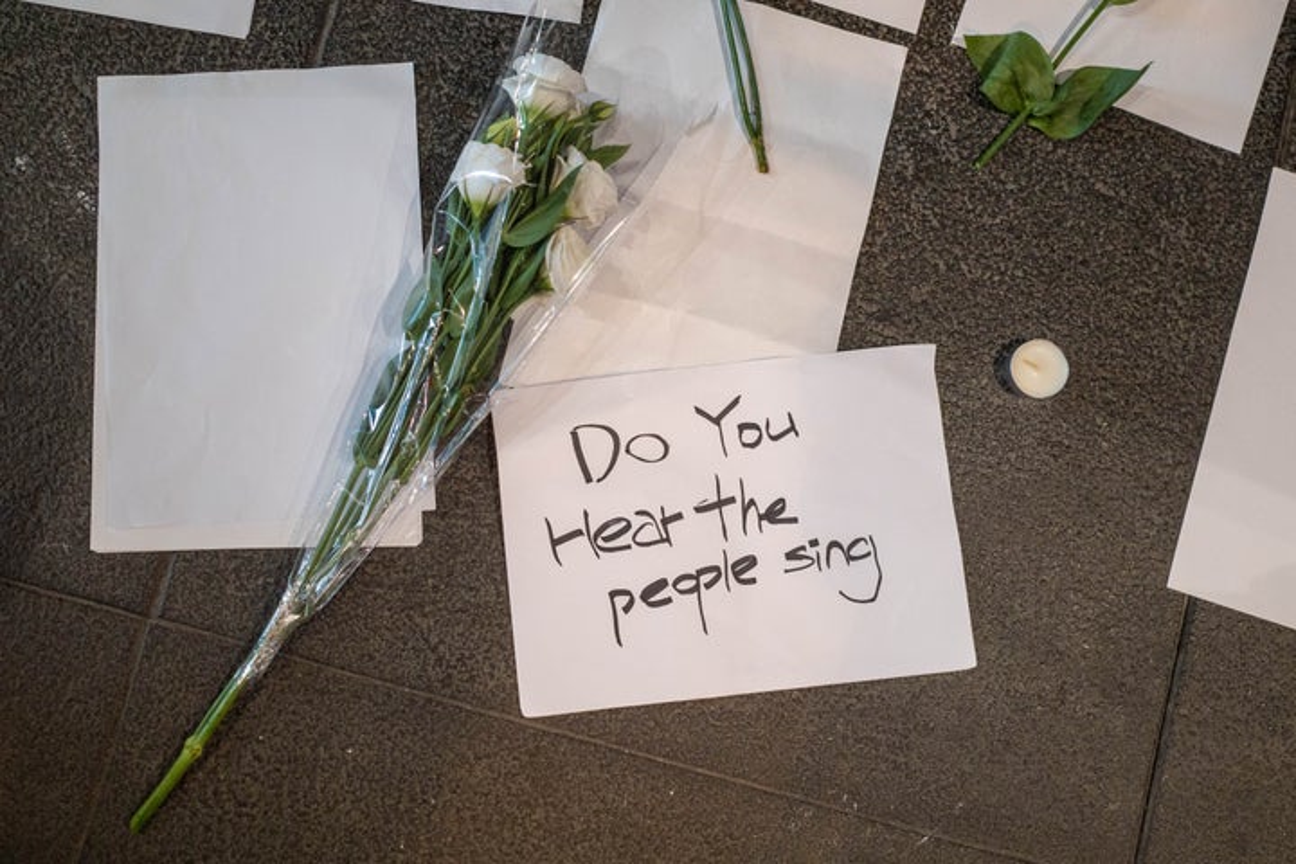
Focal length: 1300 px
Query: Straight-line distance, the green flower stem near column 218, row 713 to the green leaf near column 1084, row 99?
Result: Roughly 0.675 metres.
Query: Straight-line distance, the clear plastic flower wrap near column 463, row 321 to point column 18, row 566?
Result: Roughly 0.319 metres.
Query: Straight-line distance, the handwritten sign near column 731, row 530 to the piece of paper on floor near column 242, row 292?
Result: Roughly 0.347 metres.
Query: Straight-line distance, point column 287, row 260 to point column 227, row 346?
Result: Roughly 0.066 metres.
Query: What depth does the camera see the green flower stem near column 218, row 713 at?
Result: Somewhere near 0.794 metres.
